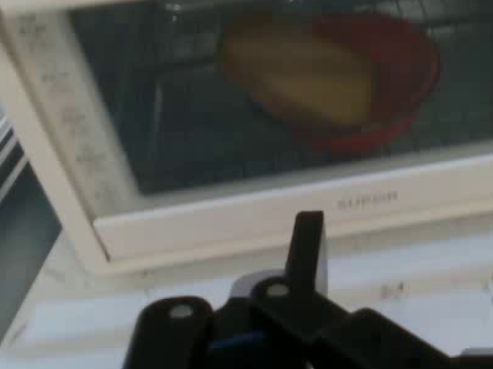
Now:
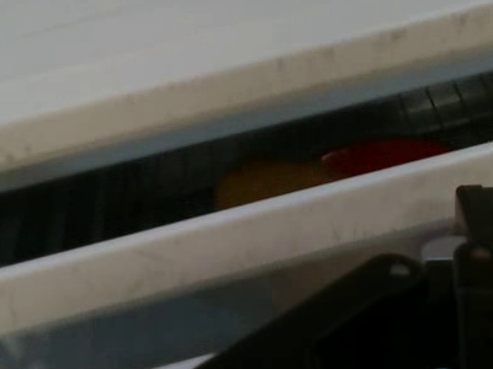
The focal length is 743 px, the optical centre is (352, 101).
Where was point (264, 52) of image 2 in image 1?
out of view
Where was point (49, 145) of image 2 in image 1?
out of view
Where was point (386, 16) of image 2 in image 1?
out of view
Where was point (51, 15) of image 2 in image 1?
out of view
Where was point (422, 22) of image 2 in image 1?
out of view
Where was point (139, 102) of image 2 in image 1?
out of view
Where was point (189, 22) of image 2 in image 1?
out of view
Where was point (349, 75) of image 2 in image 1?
out of view
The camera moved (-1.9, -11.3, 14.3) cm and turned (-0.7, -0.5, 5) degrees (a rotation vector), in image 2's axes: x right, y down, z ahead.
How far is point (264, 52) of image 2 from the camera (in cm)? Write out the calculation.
In image 1: out of view, so can't triangulate
Depth by eye ≈ 24.5 cm
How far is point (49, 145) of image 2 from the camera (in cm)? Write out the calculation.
In image 1: out of view, so can't triangulate
Depth by eye ≈ 24.8 cm
